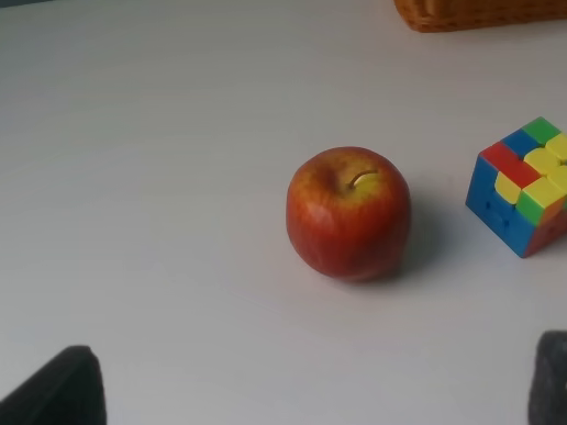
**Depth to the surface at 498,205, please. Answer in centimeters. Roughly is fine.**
about 44 centimetres

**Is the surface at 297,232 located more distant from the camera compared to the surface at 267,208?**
no

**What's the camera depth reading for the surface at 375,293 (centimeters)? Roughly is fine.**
about 44 centimetres

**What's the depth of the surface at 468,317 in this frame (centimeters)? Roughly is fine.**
about 43 centimetres

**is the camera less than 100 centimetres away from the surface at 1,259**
yes

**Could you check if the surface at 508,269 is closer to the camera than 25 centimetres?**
no

